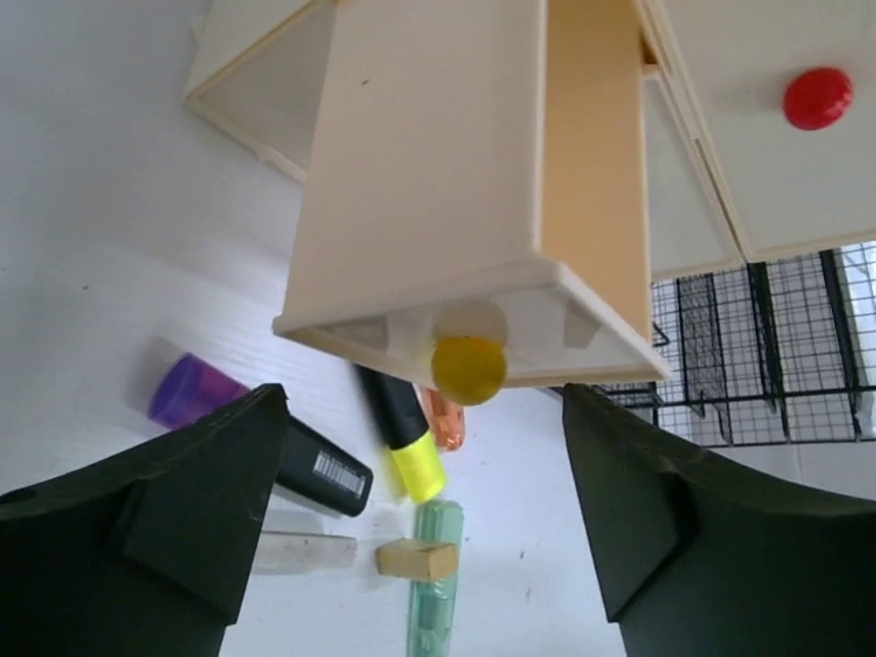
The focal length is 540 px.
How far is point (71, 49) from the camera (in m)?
0.18
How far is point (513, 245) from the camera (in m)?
0.09
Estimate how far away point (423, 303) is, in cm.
10.5
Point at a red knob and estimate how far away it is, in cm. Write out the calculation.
Pixel: (819, 95)
Edges: (817, 69), (817, 129)
Span in the image = 129 - 69 = 60 px
Real span ≈ 1.8 cm
Depth = focal length × real span / span in the image = 540 × 1.8 / 60 = 16.2 cm
